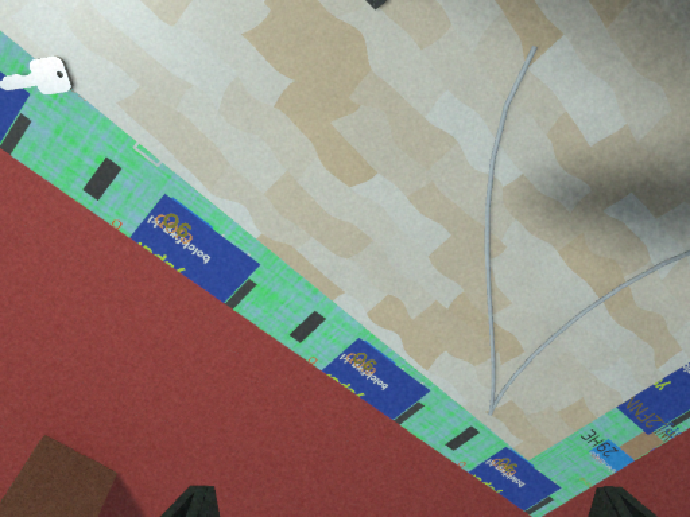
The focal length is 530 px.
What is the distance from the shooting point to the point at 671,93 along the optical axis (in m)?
0.32

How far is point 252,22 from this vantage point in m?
0.30

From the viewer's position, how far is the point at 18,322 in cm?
142.7

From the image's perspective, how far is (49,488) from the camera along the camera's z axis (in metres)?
1.52

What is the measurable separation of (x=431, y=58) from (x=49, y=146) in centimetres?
24.4

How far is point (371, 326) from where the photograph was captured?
0.40 meters

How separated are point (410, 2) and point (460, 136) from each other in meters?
0.08

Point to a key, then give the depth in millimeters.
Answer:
[42,77], 313 millimeters

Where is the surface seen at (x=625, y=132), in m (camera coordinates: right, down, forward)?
(0.175, -0.079, 0.333)

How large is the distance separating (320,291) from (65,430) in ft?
5.12

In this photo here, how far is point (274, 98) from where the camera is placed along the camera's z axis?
32.3cm

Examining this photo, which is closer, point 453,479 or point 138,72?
point 138,72

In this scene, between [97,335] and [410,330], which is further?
[97,335]

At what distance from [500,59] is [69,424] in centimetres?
170.3

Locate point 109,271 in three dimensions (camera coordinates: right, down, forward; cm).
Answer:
(-59.6, 3.2, 135.3)

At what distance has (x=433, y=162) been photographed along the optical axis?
0.34m

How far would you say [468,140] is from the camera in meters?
0.34

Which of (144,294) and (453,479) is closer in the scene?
(144,294)
